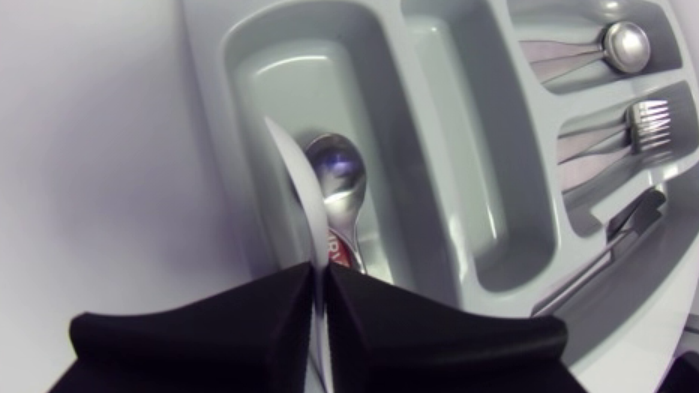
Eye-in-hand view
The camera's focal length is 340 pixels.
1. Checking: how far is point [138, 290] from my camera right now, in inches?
roughly 4.9 inches
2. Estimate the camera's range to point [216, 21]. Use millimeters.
roughly 101 millimeters
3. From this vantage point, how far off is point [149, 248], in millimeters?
roughly 126 millimeters
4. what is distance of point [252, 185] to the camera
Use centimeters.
roughly 10.8 centimeters
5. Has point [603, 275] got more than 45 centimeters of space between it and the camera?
no
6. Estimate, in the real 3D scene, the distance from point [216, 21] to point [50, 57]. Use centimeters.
roughly 10.2 centimeters
